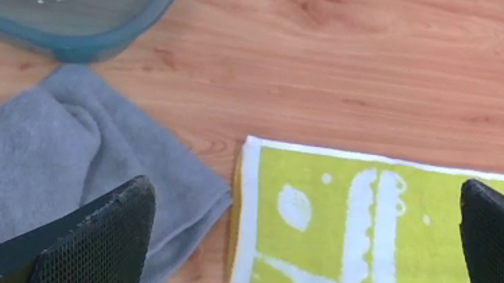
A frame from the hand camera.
From the fingertips, the distance to the cloth at 329,220 comes to 30.4 cm.
In the gripper's forward direction, the gap from the tips to the grey towel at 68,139 measures 13.1 cm.
The left/right displacement of the grey towel relative to the tool tip is 15.5 cm left.
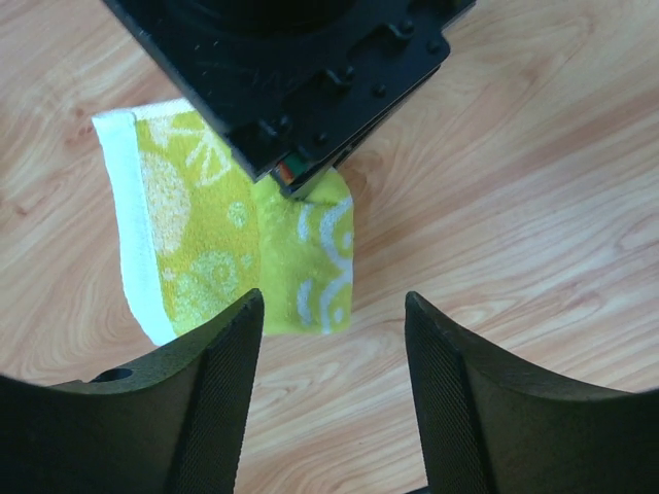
From the fingertips, the distance to the towel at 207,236 comes to 8.9 cm.
